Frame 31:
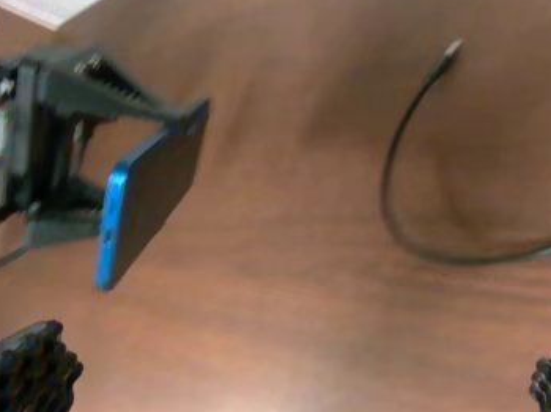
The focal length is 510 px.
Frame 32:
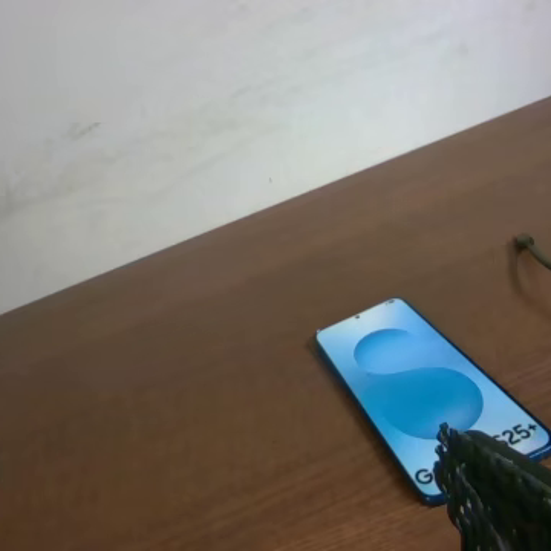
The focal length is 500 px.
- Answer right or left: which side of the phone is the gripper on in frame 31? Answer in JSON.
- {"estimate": "right"}
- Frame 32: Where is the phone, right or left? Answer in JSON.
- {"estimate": "right"}
